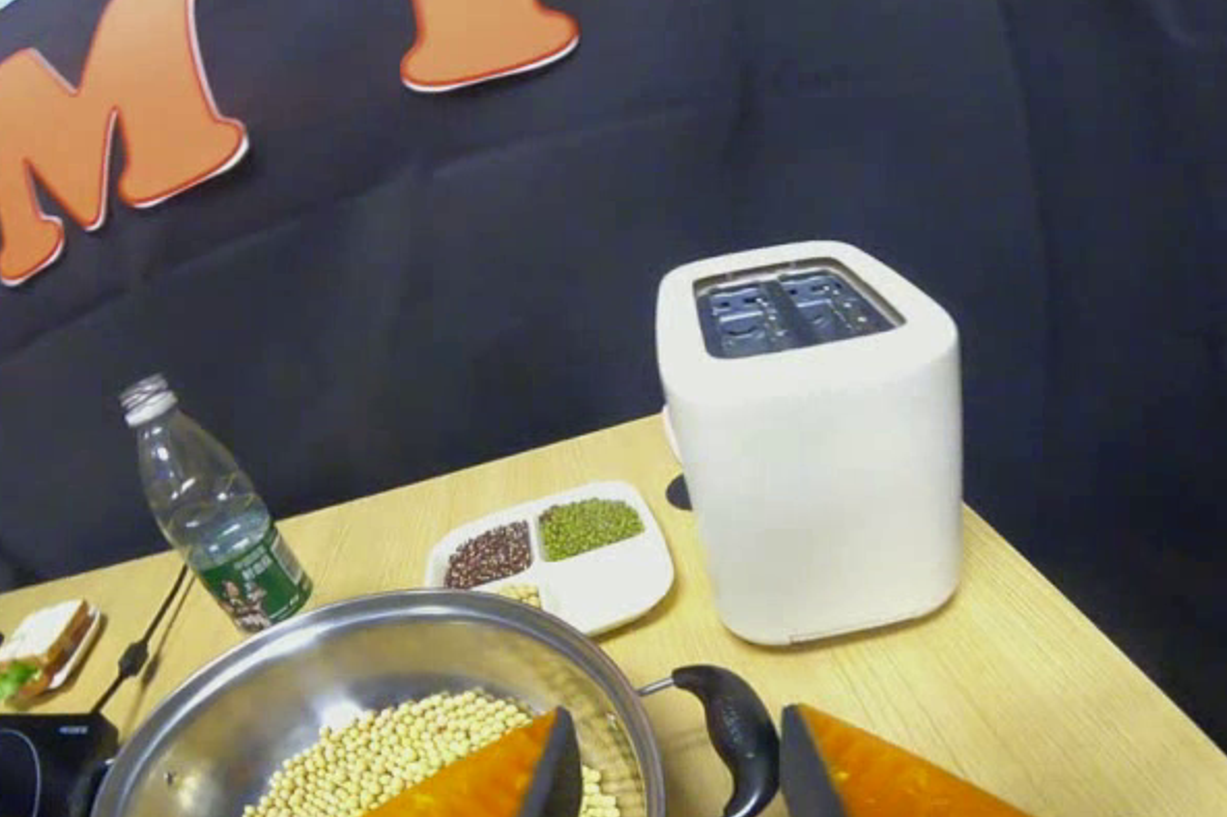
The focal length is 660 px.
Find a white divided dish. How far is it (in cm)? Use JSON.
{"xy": [562, 562], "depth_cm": 38.4}
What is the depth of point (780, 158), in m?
0.56
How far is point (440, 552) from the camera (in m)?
0.43
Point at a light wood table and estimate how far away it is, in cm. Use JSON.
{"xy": [1060, 745], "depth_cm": 19.9}
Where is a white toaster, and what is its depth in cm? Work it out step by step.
Pixel: (813, 444)
Opposite edges: (676, 457), (962, 425)
Span in the image = sqrt((962 - 676)^2 + (457 - 425)^2) = 288 px
True span: about 11.4 cm
Depth = focal length * true span / span in the image = 660 * 11.4 / 288 = 26.1 cm
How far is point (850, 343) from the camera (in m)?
0.24
